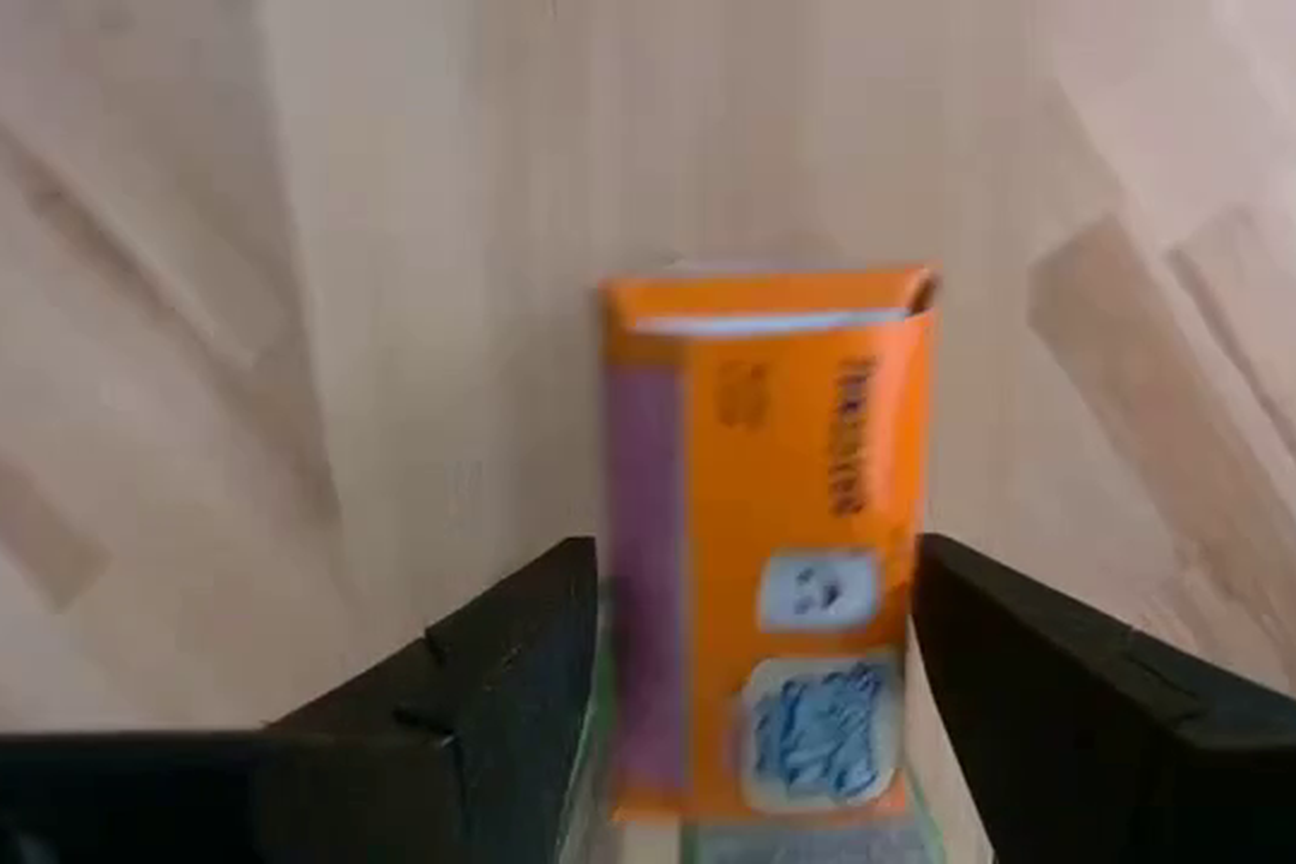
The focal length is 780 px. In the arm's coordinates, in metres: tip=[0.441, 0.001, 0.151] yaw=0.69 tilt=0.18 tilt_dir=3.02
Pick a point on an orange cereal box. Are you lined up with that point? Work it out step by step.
Orange cereal box: at (766, 529)
Where the gripper would land: (766, 566)
Gap right in the image ≈ 0.000 m
Gap up in the image ≈ 0.011 m
Image right, in the arm's axes = (cos(yaw), sin(yaw)) = (cos(0.69), sin(0.69)) = (0.771, 0.637)
Image up, in the arm's axes = (-sin(yaw), cos(yaw)) = (-0.637, 0.771)
Move = gap right × image right + gap up × image up = 0.000 × (0.771, 0.637) + 0.011 × (-0.637, 0.771) = (-0.007, 0.008) m
Target = tip + move = (0.441, 0.001) + (-0.007, 0.008) = (0.434, 0.009) m
Length of the move = √((-0.007)² + 0.008²) = 0.011 m
Lined up (within 0.02 m)? 0.011 < 0.02, so yes
